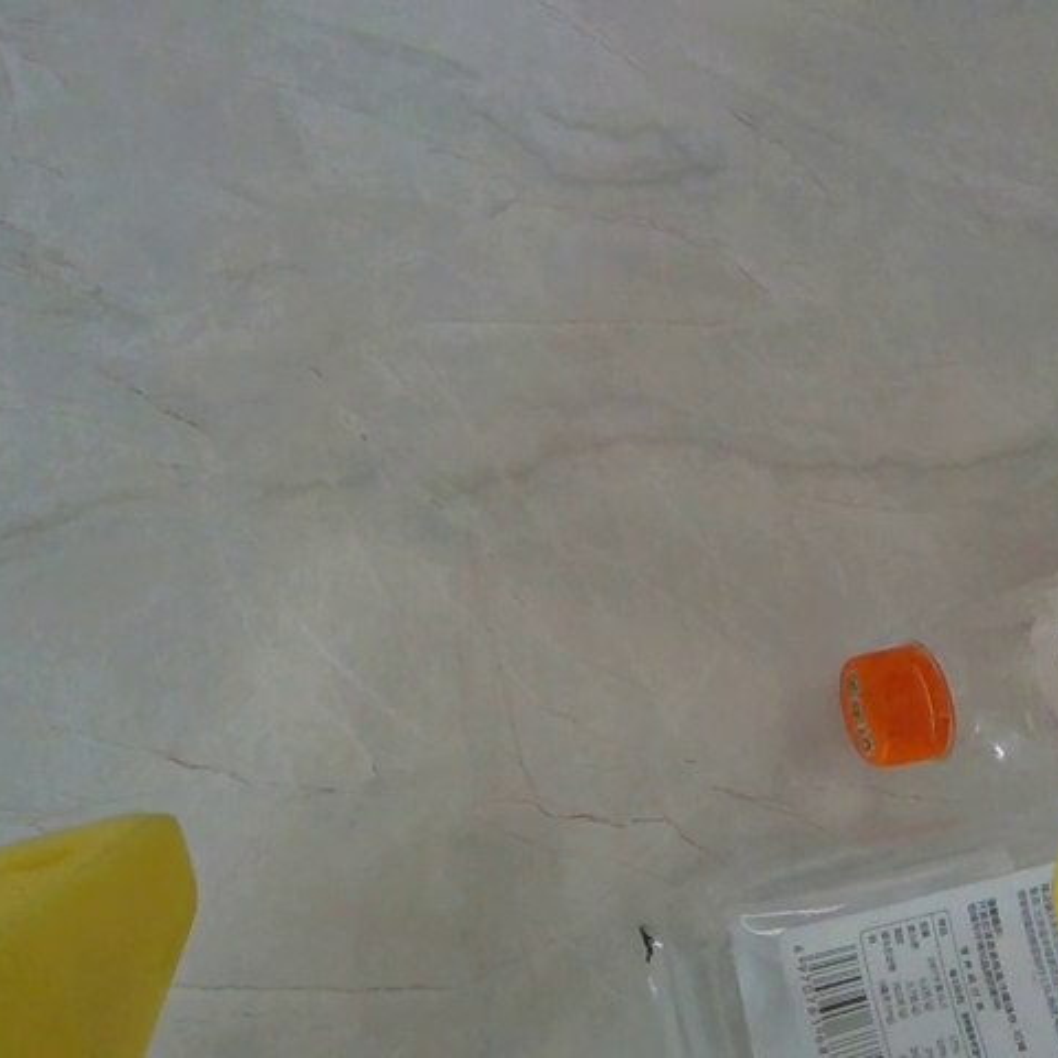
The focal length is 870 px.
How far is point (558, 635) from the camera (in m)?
0.26
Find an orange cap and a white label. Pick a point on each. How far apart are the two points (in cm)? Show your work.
Orange cap: at (895, 695), depth: about 22.3 cm
White label: at (959, 970), depth: about 19.0 cm
Gap across the image: about 5.5 cm
Depth gap = 22.3 - 19.0 = 3.3 cm
Straight-line distance = sqrt(gap across the image^2 + depth gap^2) = sqrt(5.5^2 + 3.3^2) = 6.4 cm
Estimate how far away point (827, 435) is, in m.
0.29
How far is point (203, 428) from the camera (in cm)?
26.5
